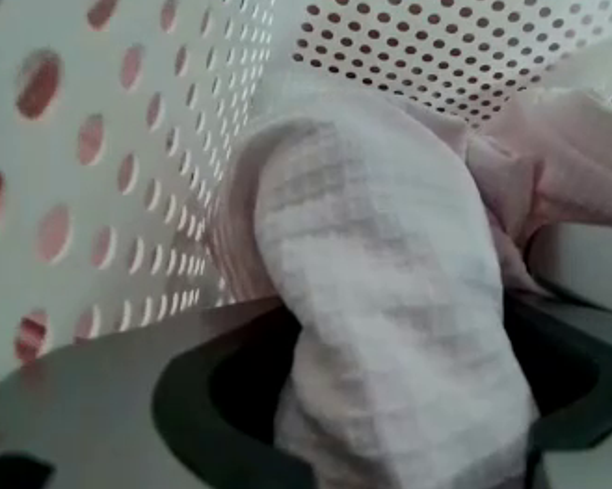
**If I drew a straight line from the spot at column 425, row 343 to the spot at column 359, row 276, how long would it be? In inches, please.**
Around 1.1 inches

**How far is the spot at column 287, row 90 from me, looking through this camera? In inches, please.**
Around 7.8 inches

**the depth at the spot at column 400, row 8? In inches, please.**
Around 5.0 inches

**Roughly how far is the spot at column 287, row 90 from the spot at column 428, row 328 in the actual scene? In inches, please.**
Around 7.6 inches

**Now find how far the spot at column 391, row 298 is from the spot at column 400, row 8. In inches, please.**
Around 6.7 inches

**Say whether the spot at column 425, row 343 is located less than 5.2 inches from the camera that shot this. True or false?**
True

